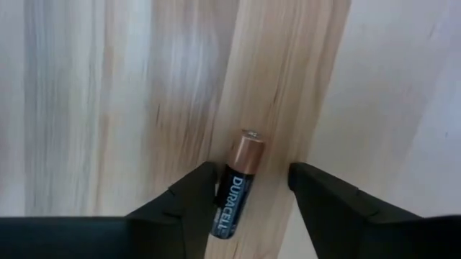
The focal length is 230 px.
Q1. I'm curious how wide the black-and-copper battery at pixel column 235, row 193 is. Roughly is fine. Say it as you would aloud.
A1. twelve millimetres

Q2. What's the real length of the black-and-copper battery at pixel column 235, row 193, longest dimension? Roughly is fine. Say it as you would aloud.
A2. forty-five millimetres

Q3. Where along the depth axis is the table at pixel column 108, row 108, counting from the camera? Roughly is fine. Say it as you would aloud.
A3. ninety millimetres

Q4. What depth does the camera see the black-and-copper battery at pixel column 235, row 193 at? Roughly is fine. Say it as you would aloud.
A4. eighty-eight millimetres

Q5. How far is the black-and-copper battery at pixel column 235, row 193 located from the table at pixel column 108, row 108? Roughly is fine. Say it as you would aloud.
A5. fifty-nine millimetres

